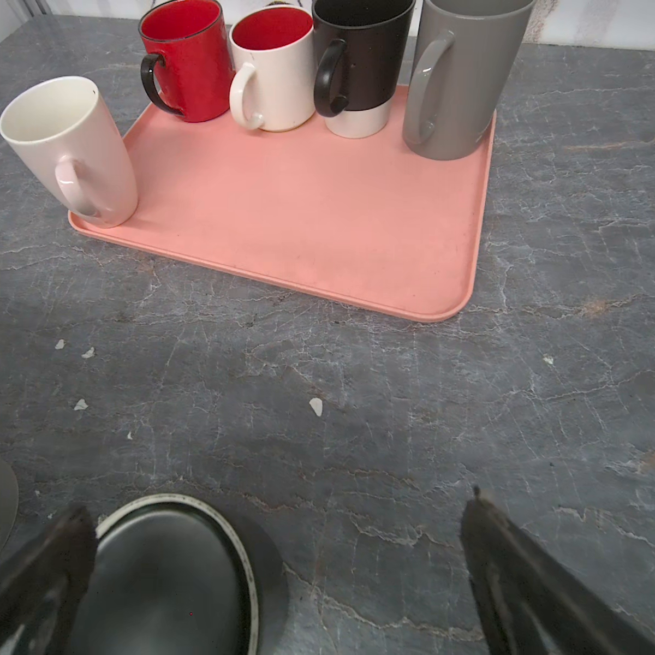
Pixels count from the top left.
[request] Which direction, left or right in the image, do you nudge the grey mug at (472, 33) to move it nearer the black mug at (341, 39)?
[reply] left
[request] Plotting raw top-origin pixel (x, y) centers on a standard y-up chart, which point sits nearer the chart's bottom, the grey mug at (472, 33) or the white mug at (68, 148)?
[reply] the grey mug
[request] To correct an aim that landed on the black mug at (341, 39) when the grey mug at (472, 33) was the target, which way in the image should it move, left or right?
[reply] right
